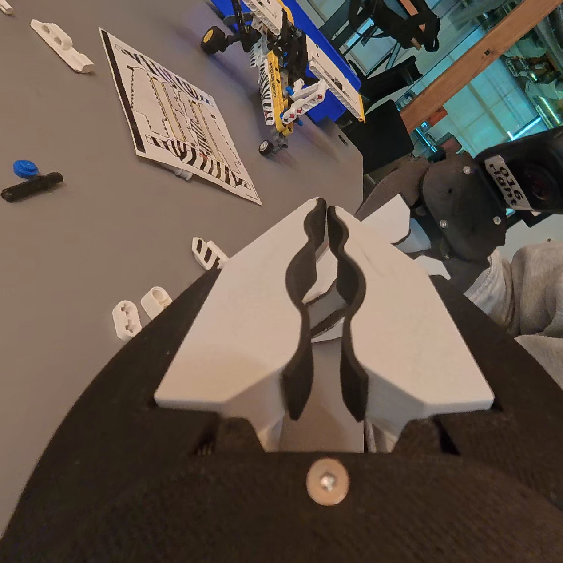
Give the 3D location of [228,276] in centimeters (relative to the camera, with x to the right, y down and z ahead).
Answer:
(-1.3, -0.2, 9.7)

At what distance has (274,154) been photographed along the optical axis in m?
0.38

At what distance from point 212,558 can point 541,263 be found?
431mm

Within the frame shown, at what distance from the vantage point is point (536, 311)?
0.34 meters

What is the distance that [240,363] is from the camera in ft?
0.25

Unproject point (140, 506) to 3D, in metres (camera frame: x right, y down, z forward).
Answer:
(-0.018, 0.029, 0.055)

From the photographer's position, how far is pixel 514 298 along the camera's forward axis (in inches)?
14.68

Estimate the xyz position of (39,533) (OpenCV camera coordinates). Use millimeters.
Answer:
(-32, 33, 58)

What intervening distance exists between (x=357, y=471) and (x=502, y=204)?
23.5cm

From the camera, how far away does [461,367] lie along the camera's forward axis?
0.07 m

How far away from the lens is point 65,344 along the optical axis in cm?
13.4

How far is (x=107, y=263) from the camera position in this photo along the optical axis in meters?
0.16

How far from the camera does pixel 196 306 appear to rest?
3.53 inches

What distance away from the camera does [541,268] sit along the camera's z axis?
356 mm
